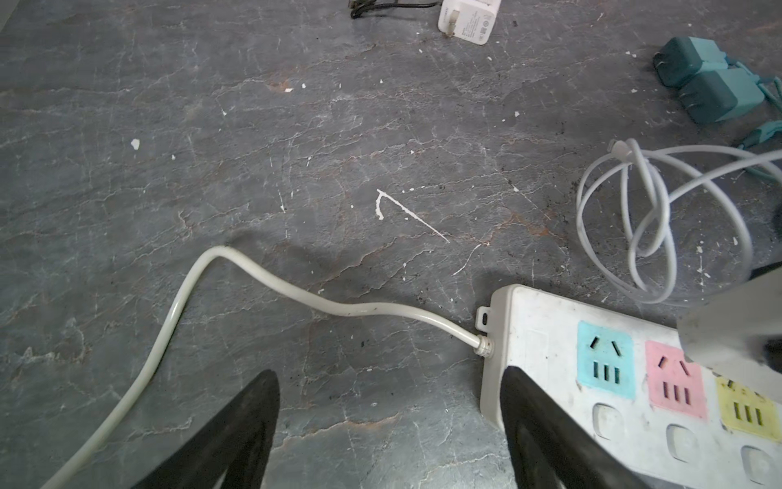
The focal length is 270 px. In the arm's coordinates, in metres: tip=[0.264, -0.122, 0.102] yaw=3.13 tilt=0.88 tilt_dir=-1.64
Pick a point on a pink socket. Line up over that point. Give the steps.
Pink socket: at (677, 381)
Going straight down, the gripper lands at: (378, 375)
Gap right in the picture ≈ 0.176 m
Gap up in the picture ≈ -0.005 m
Picture right, in the arm's axes = (cos(yaw), sin(yaw)) = (cos(3.13), sin(3.13)) = (-1.000, 0.012)
Picture up, in the arm's axes = (-sin(yaw), cos(yaw)) = (-0.012, -1.000)
Move = gap right × picture right + gap up × picture up = 0.176 × (-1.000, 0.012) + (-0.005) × (-0.012, -1.000) = (-0.176, 0.007) m
Goal = tip + move = (0.264, -0.122) + (-0.176, 0.007) = (0.088, -0.115) m
Length of the move = √((-0.176)² + 0.007²) = 0.176 m
Lined up before the move (within 0.02 m)? 0.176 ≥ 0.02, so no
